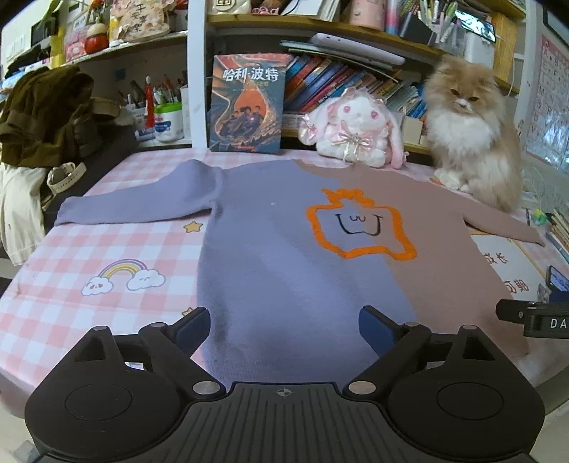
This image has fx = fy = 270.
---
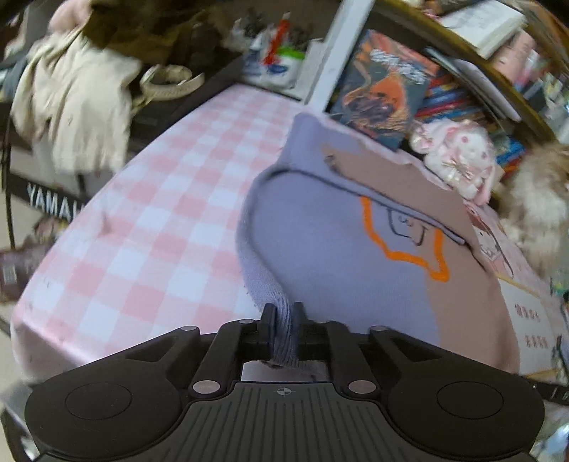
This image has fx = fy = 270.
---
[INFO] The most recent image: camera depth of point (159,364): 0.066 metres.
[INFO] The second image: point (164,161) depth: 0.268 metres.
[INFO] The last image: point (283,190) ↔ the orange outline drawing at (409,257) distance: 0.161 metres.
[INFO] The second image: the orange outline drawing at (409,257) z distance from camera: 0.281 metres.
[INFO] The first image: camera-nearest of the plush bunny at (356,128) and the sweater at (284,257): The sweater.
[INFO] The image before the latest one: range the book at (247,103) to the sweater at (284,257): 0.404 metres.
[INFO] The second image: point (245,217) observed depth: 0.235 metres.
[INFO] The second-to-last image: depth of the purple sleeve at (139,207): 0.360 metres.
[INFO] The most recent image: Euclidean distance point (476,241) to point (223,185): 0.406 metres.
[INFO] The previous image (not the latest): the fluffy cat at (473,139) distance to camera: 0.410 metres.
